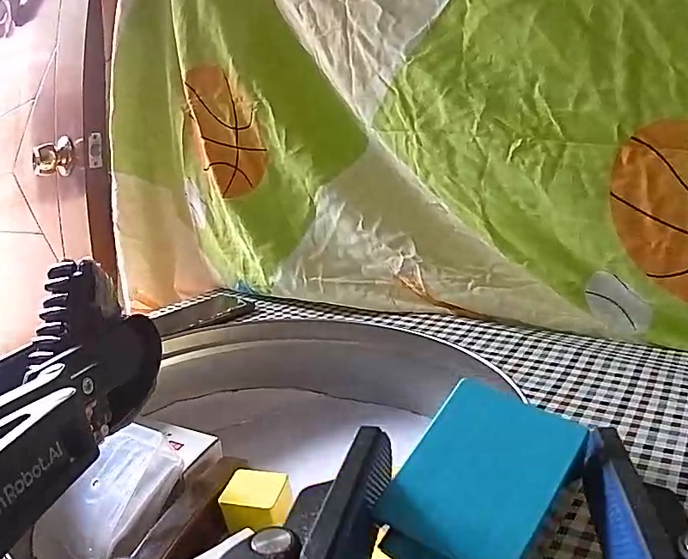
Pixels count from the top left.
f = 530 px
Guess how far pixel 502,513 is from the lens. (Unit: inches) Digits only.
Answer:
3.5
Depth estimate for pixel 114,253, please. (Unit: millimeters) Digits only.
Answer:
799
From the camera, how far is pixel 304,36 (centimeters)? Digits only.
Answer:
52.9
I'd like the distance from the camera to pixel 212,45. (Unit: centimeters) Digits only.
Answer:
59.2
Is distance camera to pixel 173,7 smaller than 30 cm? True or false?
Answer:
false
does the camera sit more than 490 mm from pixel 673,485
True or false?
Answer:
false
